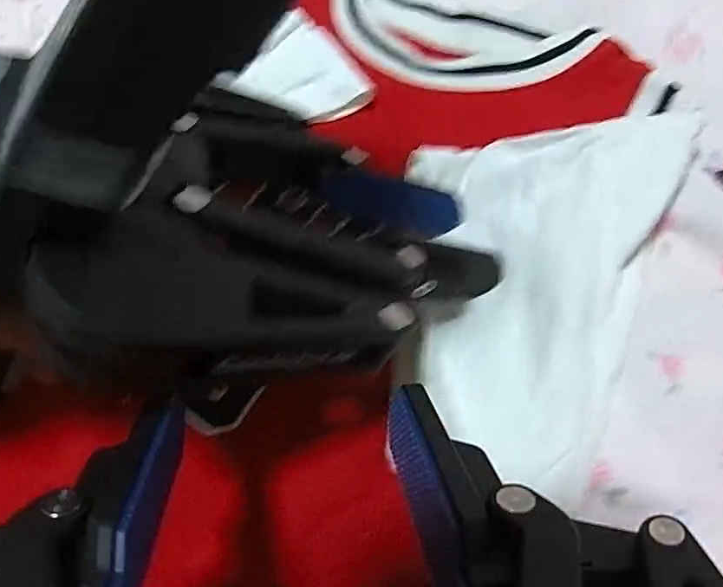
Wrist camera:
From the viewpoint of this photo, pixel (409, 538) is 16 cm away.
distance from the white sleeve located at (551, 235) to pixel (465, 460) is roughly 12 cm
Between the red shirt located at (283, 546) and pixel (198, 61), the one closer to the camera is pixel (198, 61).
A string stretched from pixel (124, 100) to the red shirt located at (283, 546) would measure 15 cm.
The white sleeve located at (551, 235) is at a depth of 19 cm.
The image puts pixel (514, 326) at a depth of 18 cm.
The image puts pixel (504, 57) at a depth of 23 cm.
